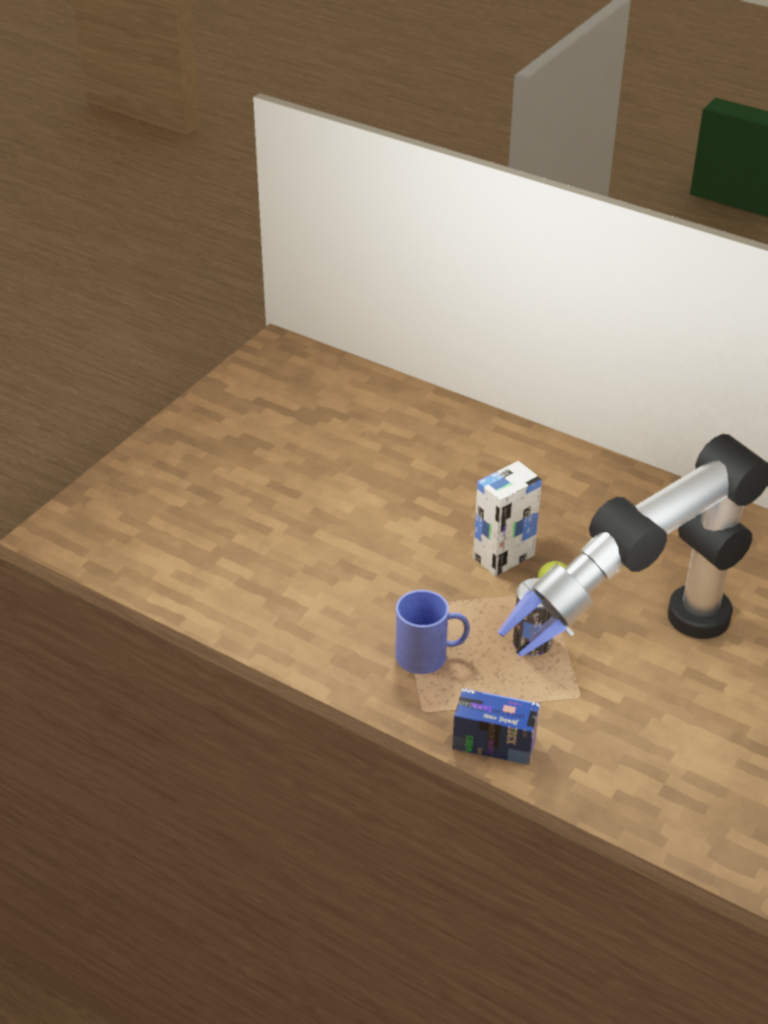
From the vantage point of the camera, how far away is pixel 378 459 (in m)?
2.88

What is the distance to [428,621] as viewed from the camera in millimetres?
2490

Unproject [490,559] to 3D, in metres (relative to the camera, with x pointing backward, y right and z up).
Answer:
(-2.625, 0.186, -0.083)

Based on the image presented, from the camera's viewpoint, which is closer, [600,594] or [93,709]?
[93,709]

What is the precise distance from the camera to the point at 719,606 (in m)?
2.52

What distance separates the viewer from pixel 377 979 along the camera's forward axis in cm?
208.6

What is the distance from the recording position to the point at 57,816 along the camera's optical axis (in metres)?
2.36

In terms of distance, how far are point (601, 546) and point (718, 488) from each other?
0.21 metres

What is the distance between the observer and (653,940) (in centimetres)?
168.0

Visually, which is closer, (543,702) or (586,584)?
(586,584)

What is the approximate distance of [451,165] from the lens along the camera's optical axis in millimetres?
2733

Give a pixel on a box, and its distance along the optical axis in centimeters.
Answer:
(495, 726), 227.9 centimeters

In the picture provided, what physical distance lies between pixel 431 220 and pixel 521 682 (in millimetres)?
922

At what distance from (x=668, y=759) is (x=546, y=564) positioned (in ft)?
1.39

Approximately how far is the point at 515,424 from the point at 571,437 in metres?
0.11

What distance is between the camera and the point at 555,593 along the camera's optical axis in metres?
2.24

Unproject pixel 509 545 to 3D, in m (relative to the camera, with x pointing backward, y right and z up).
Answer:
(-2.611, 0.218, -0.058)

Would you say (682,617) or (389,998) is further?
(682,617)
